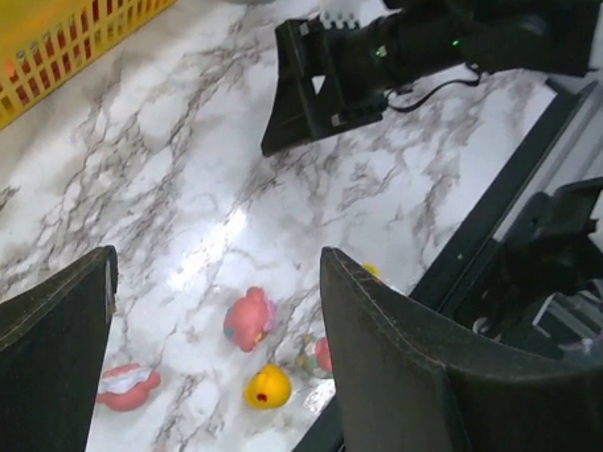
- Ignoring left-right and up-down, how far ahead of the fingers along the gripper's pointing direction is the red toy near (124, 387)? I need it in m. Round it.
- 0.07m
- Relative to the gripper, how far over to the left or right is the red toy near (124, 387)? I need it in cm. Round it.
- 9cm to the left
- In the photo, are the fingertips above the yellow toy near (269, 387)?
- yes
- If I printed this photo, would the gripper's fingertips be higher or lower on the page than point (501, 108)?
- lower
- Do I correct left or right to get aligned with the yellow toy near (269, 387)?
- right
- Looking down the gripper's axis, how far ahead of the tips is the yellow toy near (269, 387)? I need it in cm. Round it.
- 8cm
